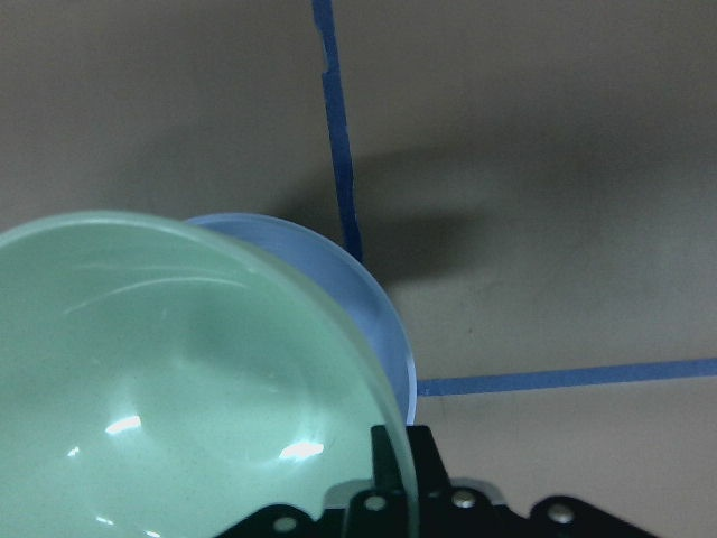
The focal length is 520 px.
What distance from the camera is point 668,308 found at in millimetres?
271

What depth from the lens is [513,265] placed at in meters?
0.274

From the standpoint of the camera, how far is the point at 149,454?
7.33 inches

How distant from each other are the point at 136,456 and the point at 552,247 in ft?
0.703

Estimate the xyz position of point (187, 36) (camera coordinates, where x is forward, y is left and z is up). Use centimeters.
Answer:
(26.7, 8.9, 12.1)

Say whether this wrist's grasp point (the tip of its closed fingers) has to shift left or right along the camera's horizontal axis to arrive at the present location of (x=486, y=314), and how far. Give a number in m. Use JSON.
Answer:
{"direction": "right", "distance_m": 0.055}

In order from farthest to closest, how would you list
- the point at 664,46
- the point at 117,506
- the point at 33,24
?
the point at 33,24, the point at 664,46, the point at 117,506

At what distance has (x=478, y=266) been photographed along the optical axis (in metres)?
0.275

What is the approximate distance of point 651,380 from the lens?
279mm

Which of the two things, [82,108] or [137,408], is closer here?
[137,408]

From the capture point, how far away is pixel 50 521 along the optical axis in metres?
0.172

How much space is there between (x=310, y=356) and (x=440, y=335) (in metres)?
0.119

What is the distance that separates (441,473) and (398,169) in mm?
175

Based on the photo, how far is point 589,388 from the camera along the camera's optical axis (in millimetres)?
282

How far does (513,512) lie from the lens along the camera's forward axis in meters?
0.114

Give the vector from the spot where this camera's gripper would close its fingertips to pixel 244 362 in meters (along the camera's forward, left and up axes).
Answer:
(0.025, 0.054, 0.025)

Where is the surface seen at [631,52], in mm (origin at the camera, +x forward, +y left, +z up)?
(251, -131, 106)

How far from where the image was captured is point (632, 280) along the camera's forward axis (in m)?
0.270

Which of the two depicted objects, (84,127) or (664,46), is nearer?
(664,46)

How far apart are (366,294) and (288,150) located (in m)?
0.098

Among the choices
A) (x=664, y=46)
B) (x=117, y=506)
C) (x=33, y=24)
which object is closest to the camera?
(x=117, y=506)

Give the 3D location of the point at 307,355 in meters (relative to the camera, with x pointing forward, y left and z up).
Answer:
(0.182, 0.019, -0.030)

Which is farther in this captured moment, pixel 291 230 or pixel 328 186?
pixel 328 186

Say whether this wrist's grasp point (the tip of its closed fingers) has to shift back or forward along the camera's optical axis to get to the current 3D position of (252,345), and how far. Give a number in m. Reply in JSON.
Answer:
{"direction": "forward", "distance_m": 0.024}

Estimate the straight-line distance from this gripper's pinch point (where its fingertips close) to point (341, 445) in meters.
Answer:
0.026

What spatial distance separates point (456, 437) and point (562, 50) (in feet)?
0.689

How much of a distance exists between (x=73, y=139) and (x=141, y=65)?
5.6cm
